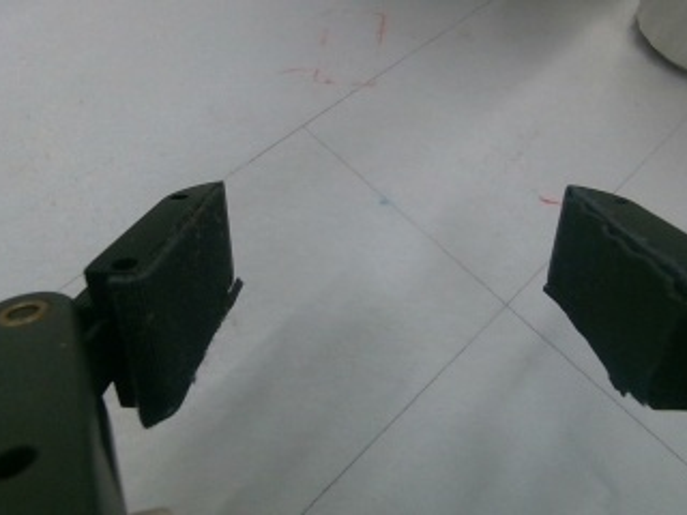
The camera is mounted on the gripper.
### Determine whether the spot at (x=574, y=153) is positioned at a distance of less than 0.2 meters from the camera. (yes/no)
Yes.

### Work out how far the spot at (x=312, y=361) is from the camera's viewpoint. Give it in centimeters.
13 centimeters.

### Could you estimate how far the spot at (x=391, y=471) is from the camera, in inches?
5 inches.

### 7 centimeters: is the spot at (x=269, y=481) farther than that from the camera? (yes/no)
Yes.

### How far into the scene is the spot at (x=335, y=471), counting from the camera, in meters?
0.12 meters.

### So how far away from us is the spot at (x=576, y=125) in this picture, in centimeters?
17 centimeters.

